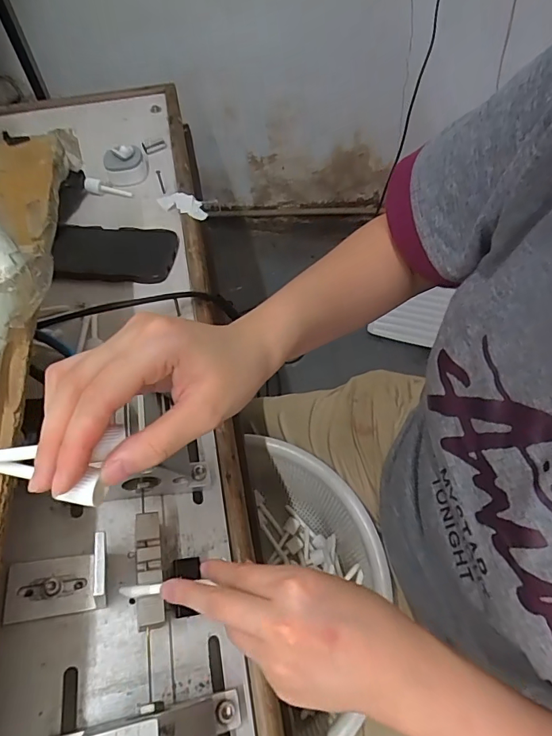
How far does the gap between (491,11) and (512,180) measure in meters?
1.009

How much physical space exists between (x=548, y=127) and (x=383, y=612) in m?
0.261

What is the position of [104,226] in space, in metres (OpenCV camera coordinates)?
(-0.221, -0.182, 0.566)

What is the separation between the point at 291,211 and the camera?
1.578 meters

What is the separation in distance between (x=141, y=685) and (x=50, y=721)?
52 millimetres

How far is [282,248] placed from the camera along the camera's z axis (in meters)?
1.618

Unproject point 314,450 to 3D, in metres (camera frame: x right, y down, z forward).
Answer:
(0.050, 0.108, 0.576)

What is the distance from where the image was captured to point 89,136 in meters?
0.733

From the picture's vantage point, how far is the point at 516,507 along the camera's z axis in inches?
9.01

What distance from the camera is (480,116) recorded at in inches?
10.69

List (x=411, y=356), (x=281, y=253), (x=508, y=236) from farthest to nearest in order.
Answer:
(x=281, y=253) > (x=411, y=356) > (x=508, y=236)

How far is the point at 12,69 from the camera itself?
51.42 inches

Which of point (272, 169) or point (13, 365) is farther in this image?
point (272, 169)

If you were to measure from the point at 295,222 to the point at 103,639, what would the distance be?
4.954ft

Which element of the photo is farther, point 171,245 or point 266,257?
point 266,257

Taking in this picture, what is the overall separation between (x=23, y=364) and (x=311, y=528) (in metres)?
0.467

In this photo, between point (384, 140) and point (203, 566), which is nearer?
point (203, 566)

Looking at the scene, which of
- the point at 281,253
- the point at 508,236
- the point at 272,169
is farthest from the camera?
the point at 281,253

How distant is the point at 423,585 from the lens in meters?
0.395

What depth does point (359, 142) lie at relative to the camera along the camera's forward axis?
1.381 meters

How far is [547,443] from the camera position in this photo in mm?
218

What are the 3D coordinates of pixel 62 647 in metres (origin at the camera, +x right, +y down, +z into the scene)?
(-0.136, 0.178, 0.280)

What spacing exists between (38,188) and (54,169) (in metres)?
0.035
